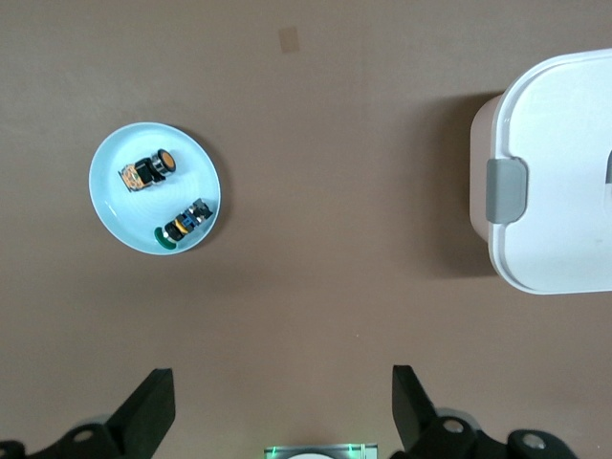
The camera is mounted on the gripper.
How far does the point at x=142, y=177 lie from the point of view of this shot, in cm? Roughly 49.2 centimetres.
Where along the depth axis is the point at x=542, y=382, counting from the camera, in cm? 58.8 centimetres, roughly.
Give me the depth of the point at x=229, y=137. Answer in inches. The camera is 20.0 inches from the point at x=229, y=137.
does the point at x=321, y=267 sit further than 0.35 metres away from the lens yep
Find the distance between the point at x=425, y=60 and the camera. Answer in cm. I'd estimate 47.4 centimetres.
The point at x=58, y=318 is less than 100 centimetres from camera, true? yep
